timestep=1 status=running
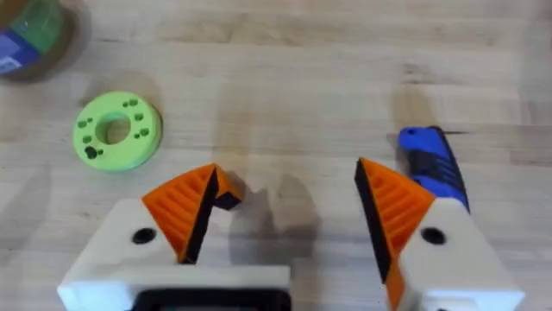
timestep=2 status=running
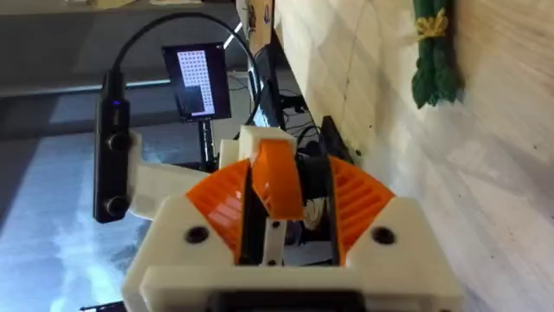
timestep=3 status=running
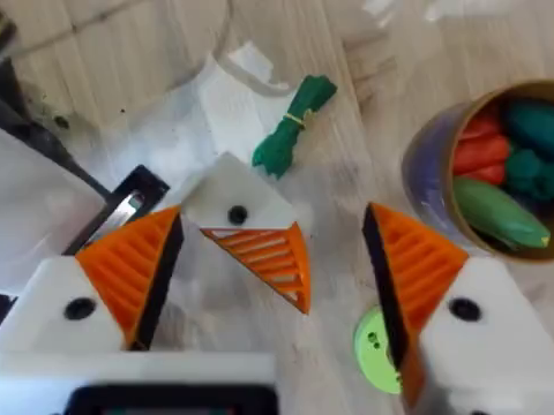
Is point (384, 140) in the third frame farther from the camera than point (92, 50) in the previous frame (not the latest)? no
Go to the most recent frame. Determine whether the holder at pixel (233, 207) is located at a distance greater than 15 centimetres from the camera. yes
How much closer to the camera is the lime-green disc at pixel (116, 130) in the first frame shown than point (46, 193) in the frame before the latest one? 210.5 centimetres
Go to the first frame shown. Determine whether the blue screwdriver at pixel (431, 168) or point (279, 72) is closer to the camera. the blue screwdriver at pixel (431, 168)
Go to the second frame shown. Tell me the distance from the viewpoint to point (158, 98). roughly 320.9 centimetres
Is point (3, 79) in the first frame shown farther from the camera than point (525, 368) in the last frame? yes
